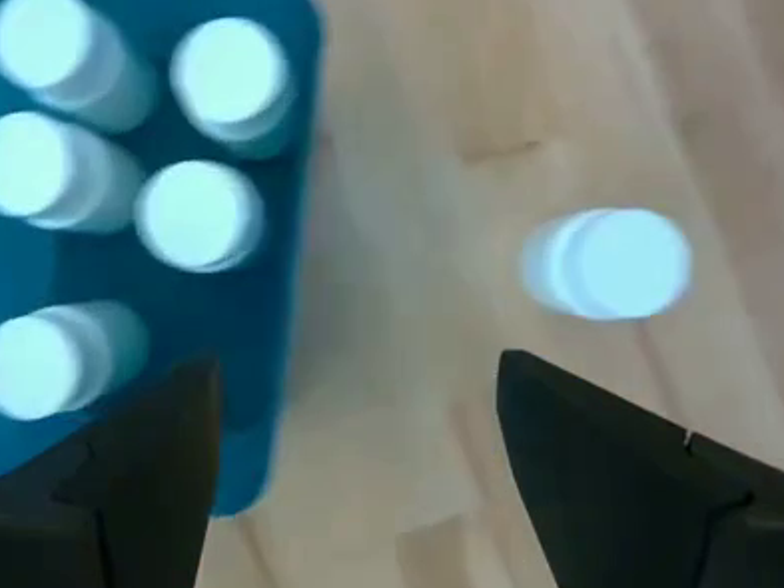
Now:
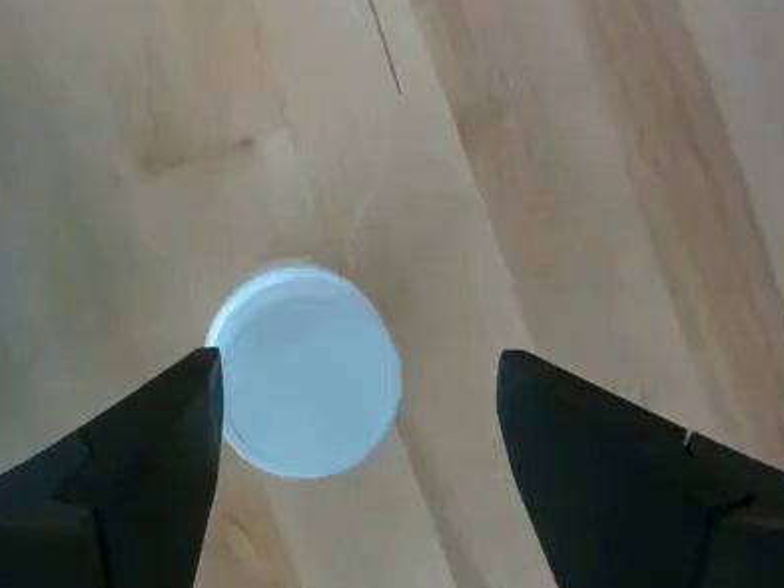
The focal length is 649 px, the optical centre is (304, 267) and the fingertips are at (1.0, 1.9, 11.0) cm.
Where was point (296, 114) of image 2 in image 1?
[567, 125]
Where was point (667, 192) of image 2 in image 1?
out of view
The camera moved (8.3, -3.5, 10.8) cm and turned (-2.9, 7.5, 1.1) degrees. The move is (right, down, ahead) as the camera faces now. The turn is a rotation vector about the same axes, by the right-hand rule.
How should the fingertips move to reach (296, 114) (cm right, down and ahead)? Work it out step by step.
Same point in image 1: (567, 125)
Lens distortion: small
Without the rotation = (567, 125) rotated by (2.9, -7.5, -1.1) degrees = (472, 93)
Disparity in x = 472 − 296 = 176 px
Pixels from centre = 472 − 304 = 168 px
Depth = (focal length × move right − pixels from centre × move ahead) ÷ disparity = (649 × 8.3 − 168 × 10.8) ÷ 176 = (5386.7 − 1814.4) ÷ 176 = 3572.3 ÷ 176 = 20.3 cm
Right of the camera = (x − centre x) × depth ÷ focal length = (296 − 304) × 20.3 ÷ 649 = -0.3 cm
Down from the camera = (y − centre y) × depth ÷ focal length = (114 − 267) × 20.3 ÷ 649 = -4.8 cm
Offset = (right, down, depth) − fingertips = (-0.3, -4.8, 20.3) − (1.0, 1.9, 11.0) = (-1.3, -6.7, 9.3) cm
If I closed now, would that point be between the fingertips? no
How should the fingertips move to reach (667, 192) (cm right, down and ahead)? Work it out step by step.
Same point in image 1: out of view, so can't triangulate
Depth ≈ 20.9 cm
Right of the camera = (x − centre x) × depth ÷ focal length = (667 − 304) × 20.9 ÷ 649 = 11.7 cm
Down from the camera = (y − centre y) × depth ÷ focal length = (192 − 267) × 20.9 ÷ 649 = -2.4 cm
Offset = (right, down, depth) − fingertips = (11.7, -2.4, 20.9) − (1.0, 1.9, 11.0) = (10.7, -4.3, 9.9) cm
If I closed now, would that point be between the fingertips? no
